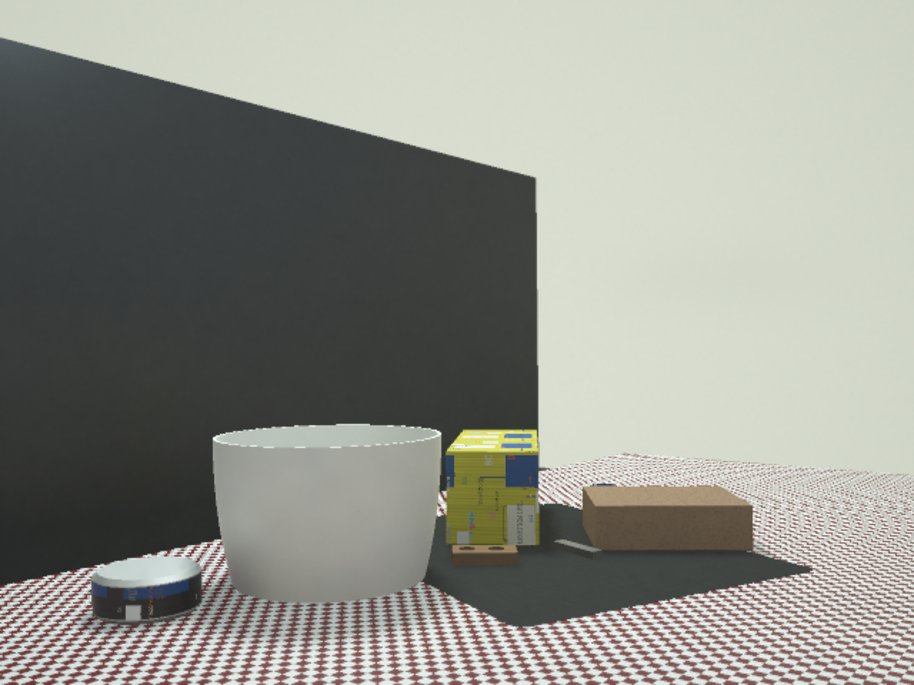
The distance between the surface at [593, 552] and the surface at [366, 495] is 0.270 m.
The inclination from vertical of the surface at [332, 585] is 13°.
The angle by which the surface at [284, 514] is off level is 85°.
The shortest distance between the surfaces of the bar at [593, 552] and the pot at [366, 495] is 0.149 m.
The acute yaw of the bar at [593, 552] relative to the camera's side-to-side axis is 56°.
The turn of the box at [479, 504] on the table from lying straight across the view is 85°.
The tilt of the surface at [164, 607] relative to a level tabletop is 90°.
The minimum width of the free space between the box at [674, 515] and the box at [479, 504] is 0.052 m.
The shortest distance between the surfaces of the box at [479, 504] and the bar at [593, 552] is 0.017 m.
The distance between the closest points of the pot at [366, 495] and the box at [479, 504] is 0.059 m.
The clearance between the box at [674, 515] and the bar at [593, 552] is 0.013 m.
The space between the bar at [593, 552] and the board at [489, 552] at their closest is 0.057 m.
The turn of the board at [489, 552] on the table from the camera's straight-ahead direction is 89°.
